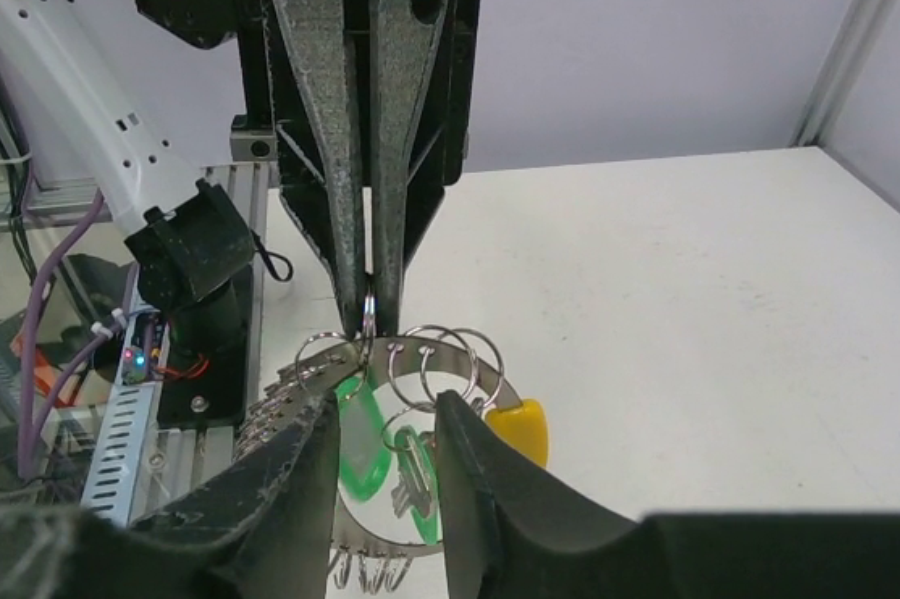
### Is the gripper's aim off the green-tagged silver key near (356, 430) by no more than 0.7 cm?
No

